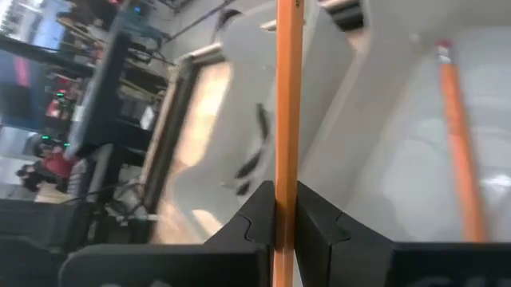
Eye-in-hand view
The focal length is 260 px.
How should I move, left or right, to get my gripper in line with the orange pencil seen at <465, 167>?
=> That's right.
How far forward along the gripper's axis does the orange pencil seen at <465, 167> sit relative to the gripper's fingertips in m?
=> Something like 0.036 m.
